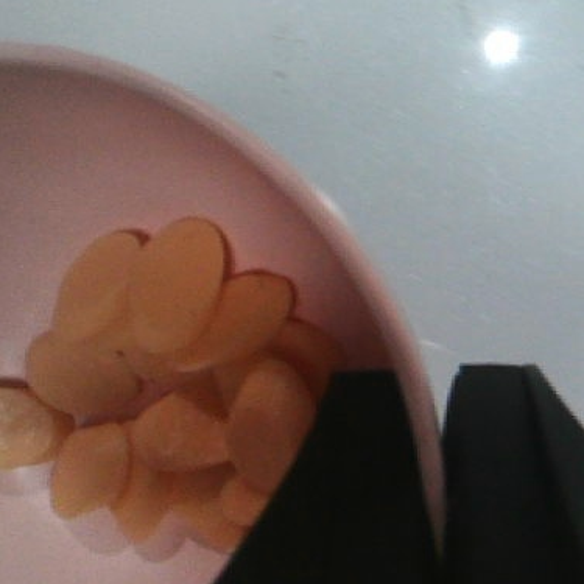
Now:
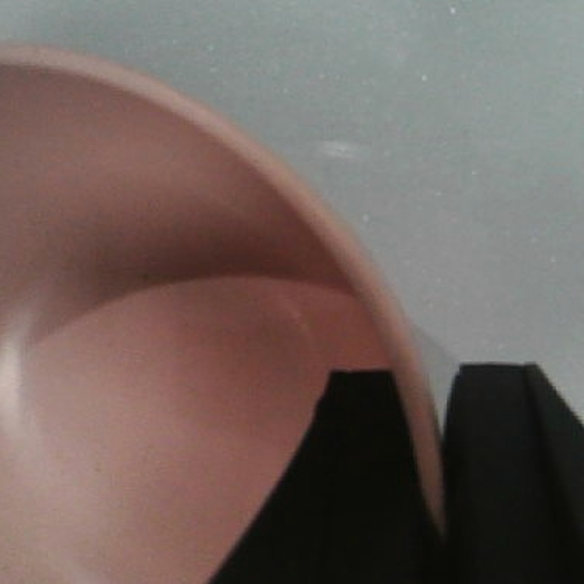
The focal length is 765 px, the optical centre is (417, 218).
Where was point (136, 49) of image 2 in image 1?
out of view
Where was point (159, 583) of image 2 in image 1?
out of view
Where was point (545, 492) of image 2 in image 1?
on the gripper
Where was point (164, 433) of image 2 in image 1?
out of view
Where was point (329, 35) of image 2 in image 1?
out of view
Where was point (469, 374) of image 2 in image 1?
on the gripper
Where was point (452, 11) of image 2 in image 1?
out of view
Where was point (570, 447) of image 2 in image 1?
on the gripper
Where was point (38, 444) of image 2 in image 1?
out of view
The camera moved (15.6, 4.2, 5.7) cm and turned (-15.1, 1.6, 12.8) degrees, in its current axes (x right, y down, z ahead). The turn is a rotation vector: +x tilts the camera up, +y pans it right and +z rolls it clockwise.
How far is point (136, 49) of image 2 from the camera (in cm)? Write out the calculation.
In image 1: out of view, so can't triangulate
Estimated depth ~ 19.3 cm
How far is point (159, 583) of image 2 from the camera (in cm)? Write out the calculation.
In image 1: out of view, so can't triangulate
Estimated depth ~ 15.3 cm
